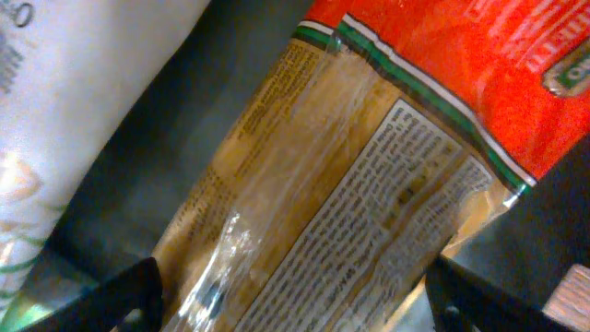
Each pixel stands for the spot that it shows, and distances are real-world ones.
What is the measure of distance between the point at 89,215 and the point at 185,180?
4.2cm

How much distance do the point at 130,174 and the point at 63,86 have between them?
0.046 m

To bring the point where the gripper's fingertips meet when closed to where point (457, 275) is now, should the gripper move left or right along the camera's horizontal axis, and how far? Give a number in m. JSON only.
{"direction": "right", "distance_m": 0.043}

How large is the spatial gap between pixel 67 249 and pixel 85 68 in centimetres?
8.2

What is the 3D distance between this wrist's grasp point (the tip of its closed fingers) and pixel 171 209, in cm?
5.4

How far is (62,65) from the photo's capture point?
2.84 inches

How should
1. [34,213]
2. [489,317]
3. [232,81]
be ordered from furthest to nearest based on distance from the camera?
[232,81] → [34,213] → [489,317]

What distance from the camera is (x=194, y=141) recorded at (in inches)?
4.37

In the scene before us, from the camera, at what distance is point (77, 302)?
6.7cm

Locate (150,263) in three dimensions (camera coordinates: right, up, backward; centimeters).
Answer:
(-4.4, -2.9, -9.0)

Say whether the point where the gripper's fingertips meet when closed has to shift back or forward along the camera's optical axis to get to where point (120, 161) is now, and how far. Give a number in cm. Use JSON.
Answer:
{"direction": "forward", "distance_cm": 1.8}

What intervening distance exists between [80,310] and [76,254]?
6.8 cm

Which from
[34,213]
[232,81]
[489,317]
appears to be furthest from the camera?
[232,81]

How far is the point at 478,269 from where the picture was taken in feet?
0.374

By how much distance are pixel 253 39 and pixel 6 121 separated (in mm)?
73

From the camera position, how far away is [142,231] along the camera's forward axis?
11.6 cm

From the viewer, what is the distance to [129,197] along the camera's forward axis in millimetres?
114

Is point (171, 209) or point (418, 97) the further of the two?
point (171, 209)

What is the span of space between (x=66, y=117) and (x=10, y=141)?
1.4cm

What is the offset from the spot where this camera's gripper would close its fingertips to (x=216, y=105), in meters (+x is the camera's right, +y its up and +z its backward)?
(-0.028, 0.056, -0.014)

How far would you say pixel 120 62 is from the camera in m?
0.079

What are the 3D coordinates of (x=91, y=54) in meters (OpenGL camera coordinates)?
(-0.051, 0.028, -0.074)

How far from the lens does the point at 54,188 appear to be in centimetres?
8.3

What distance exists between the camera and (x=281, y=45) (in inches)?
4.18

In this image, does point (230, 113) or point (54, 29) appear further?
point (230, 113)

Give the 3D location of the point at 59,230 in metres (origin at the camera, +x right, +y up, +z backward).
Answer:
(-0.094, -0.025, -0.118)
